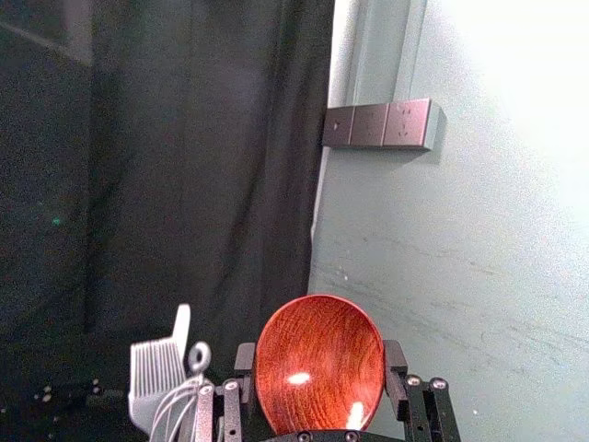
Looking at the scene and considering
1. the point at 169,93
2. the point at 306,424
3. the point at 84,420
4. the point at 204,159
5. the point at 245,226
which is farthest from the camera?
the point at 245,226

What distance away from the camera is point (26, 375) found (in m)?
0.591

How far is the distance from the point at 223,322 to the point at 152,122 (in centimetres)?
48.2

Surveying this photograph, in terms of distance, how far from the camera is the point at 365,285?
0.779 metres

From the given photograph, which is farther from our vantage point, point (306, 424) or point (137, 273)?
point (137, 273)

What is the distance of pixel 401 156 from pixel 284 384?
0.644m

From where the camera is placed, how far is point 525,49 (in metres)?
0.569

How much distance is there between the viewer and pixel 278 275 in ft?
2.884

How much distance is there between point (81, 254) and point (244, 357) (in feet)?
2.230

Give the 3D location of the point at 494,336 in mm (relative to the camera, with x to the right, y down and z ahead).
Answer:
(328, 187, 587)

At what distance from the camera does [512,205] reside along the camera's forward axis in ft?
1.888

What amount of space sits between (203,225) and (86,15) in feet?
1.453

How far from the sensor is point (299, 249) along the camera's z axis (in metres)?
0.879

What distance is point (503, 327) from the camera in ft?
1.894

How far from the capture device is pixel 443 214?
2.165 ft

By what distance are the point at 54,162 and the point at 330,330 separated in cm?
67.1

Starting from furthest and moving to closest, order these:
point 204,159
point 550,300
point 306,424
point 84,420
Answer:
point 204,159, point 550,300, point 84,420, point 306,424

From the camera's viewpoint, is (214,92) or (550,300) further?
(214,92)

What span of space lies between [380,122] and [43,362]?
76.5cm

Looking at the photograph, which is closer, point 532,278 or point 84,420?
point 84,420

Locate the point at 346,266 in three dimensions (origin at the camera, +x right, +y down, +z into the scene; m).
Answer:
(0.119, 0.101, 0.820)

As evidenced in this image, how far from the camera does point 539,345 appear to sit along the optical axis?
0.540 metres

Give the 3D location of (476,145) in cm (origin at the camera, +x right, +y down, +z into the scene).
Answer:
(31.4, -13.1, 62.1)
